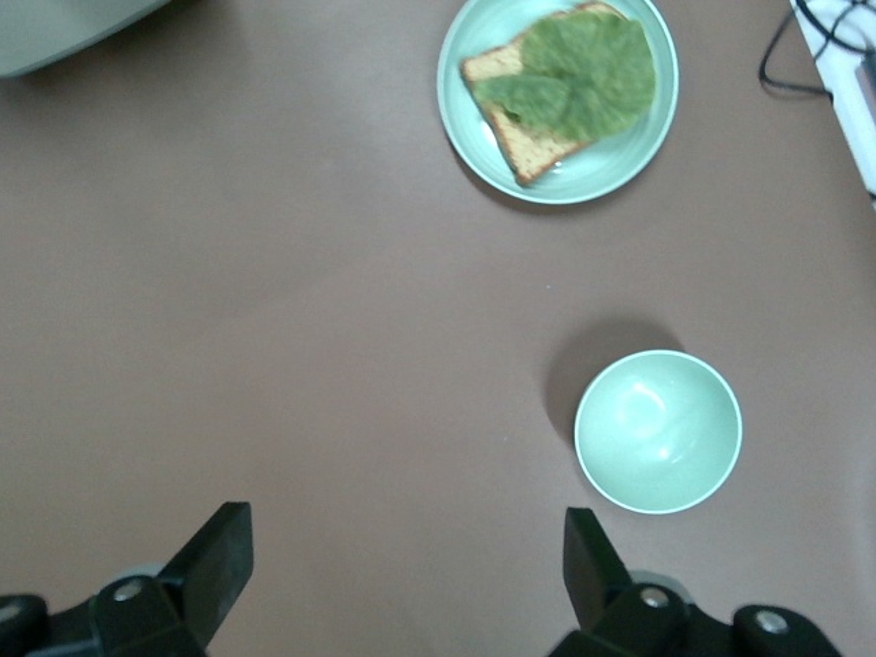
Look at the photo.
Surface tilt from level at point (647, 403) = 6 deg
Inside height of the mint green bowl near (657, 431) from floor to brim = 4.6 centimeters
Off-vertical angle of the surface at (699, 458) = 27 deg
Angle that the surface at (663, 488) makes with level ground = 60 deg
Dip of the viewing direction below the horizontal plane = 86 deg
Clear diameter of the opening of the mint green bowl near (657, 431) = 12.6 centimeters
